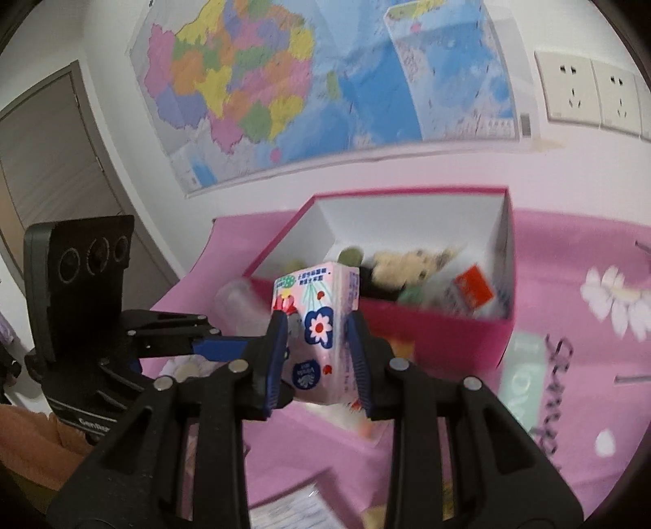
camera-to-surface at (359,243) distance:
40.9cm
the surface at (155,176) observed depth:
88.3cm
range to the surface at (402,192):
29.8cm
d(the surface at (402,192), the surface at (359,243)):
13.2cm
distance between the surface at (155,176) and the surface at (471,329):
115.7cm
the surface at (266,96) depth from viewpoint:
36.8cm
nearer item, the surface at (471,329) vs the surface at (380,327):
the surface at (471,329)
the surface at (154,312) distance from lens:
16.5cm
